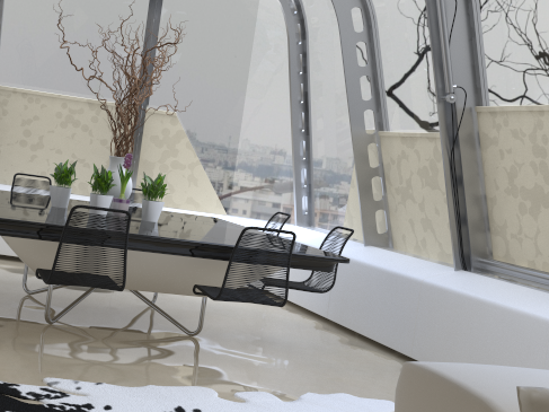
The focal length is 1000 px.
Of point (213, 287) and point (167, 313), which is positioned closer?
point (213, 287)

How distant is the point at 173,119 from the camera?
1025cm

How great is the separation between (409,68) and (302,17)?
2119 millimetres

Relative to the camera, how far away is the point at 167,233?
6410 millimetres

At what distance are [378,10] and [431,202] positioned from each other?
1.73 metres

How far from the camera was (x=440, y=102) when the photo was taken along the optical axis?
724cm

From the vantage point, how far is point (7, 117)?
10.1m

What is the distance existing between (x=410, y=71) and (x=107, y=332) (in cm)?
327

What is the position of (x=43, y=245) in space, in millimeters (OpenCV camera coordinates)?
(-1430, 244, 6159)

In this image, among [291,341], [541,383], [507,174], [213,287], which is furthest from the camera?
[291,341]

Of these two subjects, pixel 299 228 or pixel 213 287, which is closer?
pixel 213 287

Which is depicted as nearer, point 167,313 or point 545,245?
point 545,245

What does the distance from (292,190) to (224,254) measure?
448 centimetres

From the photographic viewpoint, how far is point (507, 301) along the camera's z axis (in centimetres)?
637

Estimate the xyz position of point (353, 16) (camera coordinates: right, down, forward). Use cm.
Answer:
(71, -171, 898)

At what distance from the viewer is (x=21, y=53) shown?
394 inches

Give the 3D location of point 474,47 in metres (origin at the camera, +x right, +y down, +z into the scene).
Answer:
(1.43, -1.13, 7.19)

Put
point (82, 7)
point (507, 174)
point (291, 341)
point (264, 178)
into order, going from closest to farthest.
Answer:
point (507, 174)
point (291, 341)
point (82, 7)
point (264, 178)

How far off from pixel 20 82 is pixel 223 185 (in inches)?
92.4

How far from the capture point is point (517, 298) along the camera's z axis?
641cm

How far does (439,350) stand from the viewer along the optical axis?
22.9 feet

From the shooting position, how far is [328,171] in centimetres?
1011

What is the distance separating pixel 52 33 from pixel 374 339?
4.59 meters
